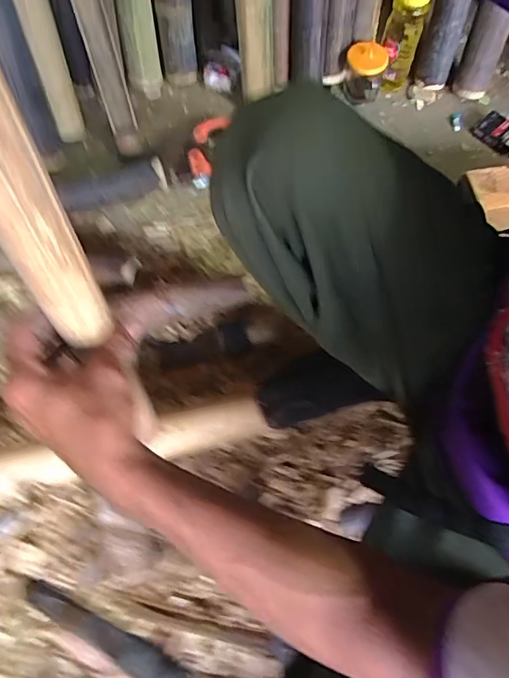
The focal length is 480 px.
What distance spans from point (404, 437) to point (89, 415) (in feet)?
1.693

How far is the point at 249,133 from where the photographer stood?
284 mm

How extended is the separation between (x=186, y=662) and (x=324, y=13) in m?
1.026

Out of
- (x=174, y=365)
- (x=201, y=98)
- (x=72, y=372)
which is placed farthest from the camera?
(x=201, y=98)

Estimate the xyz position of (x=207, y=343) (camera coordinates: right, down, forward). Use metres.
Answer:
(-0.074, 0.007, 0.759)

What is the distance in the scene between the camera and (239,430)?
2.085 ft

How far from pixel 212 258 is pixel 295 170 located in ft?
1.825

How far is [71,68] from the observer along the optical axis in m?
0.866

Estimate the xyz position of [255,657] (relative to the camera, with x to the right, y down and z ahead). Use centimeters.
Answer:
(0.1, 40.7, 61.1)

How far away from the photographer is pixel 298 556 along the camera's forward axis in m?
0.316

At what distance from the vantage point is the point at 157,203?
853 mm

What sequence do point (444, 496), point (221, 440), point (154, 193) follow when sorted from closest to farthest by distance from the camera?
point (444, 496)
point (221, 440)
point (154, 193)

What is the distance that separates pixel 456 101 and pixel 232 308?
65.6 cm

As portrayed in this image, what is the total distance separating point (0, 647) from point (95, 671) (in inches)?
4.94

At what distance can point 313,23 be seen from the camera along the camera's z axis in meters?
0.832

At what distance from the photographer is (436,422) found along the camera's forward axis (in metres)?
0.417

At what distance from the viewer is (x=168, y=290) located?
2.406 ft

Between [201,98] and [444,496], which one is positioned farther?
[201,98]

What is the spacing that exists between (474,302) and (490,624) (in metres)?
0.270

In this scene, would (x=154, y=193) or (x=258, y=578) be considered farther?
(x=154, y=193)

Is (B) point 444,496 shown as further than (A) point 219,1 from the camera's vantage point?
No

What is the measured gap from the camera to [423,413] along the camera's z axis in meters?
0.425

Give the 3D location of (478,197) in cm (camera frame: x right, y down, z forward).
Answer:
(36.3, -23.0, 76.0)
